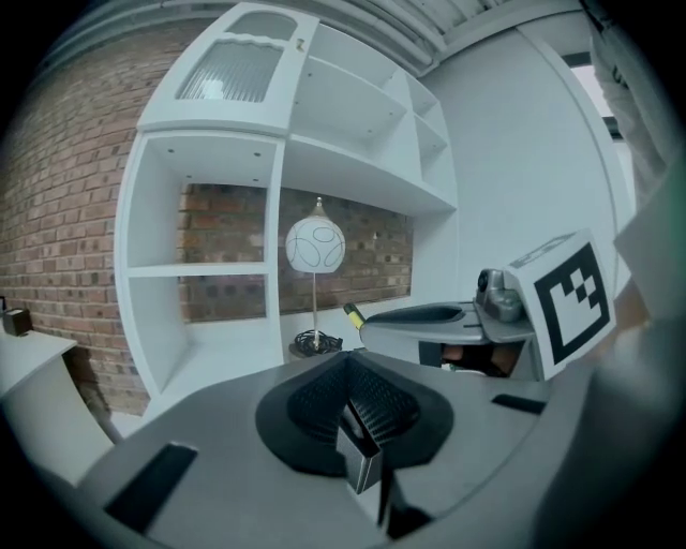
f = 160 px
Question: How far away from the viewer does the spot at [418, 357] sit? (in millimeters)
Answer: around 110 millimeters

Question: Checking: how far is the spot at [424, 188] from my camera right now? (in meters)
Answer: around 0.466 meters

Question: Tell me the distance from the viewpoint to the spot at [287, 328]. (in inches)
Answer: around 20.1 inches

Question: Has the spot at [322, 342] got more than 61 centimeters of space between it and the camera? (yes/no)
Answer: no

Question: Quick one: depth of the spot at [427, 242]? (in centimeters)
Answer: around 74.0 centimeters

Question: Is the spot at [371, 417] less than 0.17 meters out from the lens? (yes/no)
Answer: yes

